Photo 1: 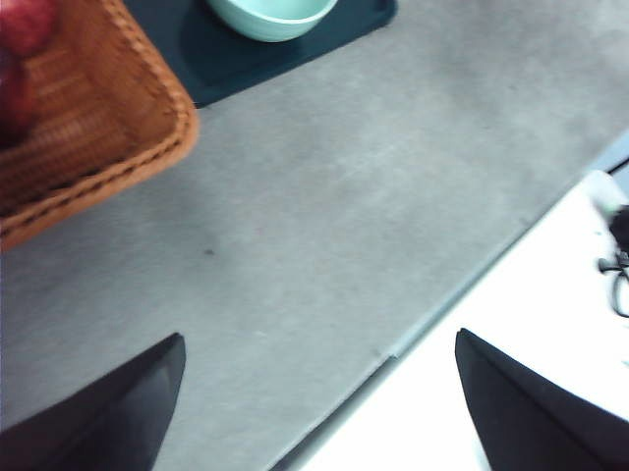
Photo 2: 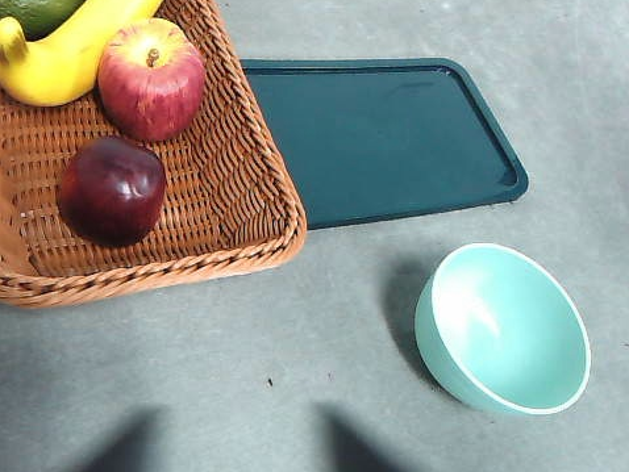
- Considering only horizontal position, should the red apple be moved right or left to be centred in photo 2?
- Right
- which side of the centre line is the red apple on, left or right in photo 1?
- Left
